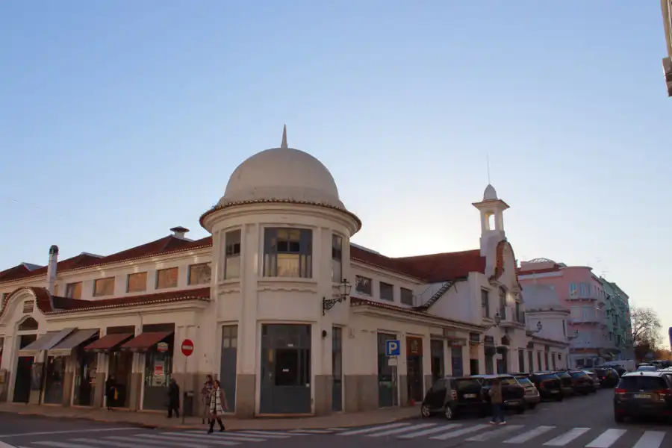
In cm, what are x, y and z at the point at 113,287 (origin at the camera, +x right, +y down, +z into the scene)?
(-1307, 374, 3416)

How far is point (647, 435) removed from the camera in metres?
15.5

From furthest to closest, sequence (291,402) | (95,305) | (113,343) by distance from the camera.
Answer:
(95,305), (113,343), (291,402)

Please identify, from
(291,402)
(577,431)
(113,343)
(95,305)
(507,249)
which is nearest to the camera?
(577,431)

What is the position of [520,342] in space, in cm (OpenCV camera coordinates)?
(1470, 941, 4631)

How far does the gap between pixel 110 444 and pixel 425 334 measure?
19.3m

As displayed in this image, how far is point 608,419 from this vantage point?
20141mm

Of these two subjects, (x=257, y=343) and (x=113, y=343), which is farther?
(x=113, y=343)

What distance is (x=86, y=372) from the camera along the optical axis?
2845cm

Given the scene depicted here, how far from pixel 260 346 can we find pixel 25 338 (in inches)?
684

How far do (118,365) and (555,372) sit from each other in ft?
82.0

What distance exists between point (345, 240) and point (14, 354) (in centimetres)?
2032

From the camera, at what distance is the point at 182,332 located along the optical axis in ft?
81.0

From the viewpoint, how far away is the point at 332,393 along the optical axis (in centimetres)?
2331

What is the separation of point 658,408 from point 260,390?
44.1 ft

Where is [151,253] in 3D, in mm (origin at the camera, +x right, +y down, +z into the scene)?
(-10320, 1654, 32656)

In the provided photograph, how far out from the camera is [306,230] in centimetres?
2405

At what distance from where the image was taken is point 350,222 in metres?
25.9

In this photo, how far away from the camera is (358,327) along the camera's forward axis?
25.5 m

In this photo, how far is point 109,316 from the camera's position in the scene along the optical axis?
1108 inches

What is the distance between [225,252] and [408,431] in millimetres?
10946

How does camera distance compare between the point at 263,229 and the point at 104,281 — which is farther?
the point at 104,281

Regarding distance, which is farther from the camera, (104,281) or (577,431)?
(104,281)
